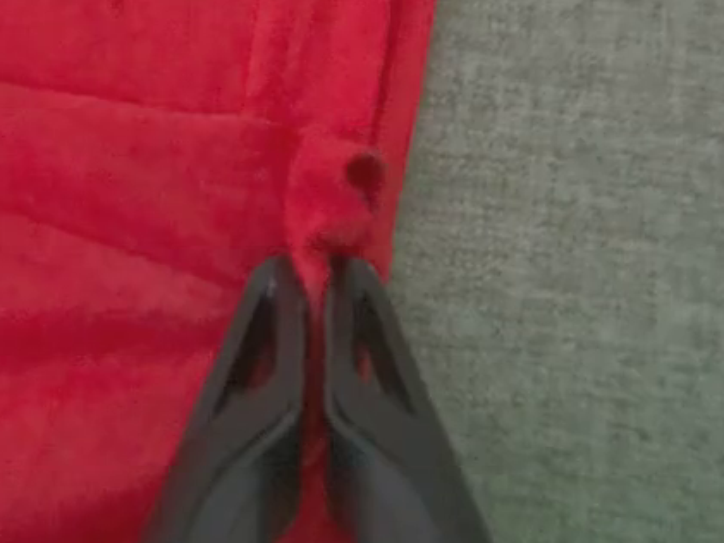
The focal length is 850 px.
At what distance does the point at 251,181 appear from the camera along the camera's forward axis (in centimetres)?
9.9

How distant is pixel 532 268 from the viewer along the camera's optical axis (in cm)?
10.3

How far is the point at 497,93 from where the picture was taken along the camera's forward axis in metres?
0.108

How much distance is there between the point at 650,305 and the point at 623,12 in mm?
39

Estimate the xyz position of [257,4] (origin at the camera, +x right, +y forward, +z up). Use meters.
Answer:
(-0.013, 0.104, 0.034)

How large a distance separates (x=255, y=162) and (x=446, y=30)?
0.104 ft

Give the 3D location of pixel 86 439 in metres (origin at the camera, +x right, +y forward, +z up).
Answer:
(-0.030, 0.094, -0.018)

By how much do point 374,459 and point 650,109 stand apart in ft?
0.200

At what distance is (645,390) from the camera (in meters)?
0.102

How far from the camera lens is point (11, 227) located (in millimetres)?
100

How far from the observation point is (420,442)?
0.076 m

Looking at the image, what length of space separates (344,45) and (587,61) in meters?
0.032

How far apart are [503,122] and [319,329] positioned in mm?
37

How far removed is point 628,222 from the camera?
0.105 meters

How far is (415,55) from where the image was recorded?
105mm

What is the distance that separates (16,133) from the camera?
9.9 cm

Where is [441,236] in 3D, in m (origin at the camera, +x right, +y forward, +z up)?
(0.009, 0.104, 0.004)
